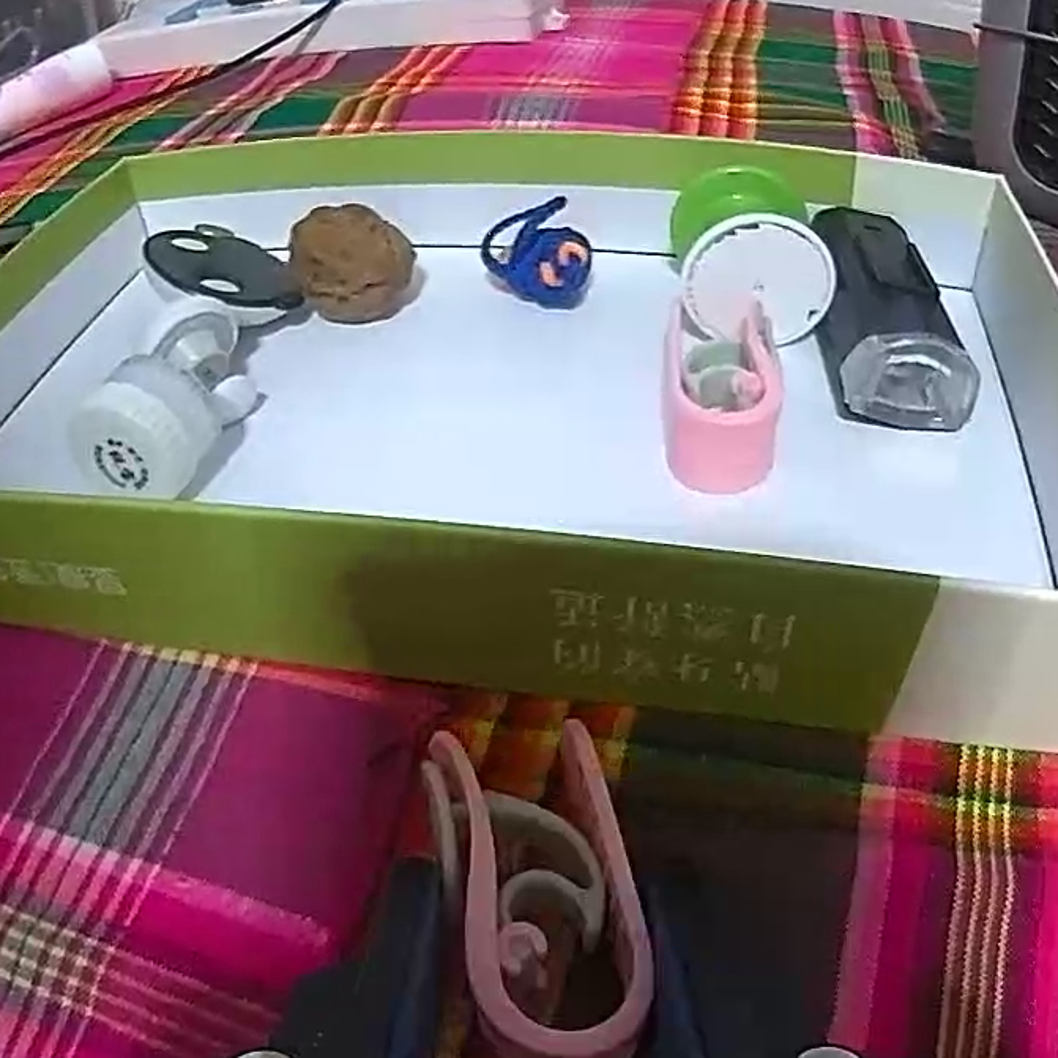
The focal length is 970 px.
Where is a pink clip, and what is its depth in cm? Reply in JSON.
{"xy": [516, 984], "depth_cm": 11.0}
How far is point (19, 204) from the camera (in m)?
0.318
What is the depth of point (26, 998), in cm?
12.4
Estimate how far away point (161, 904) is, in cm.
13.3
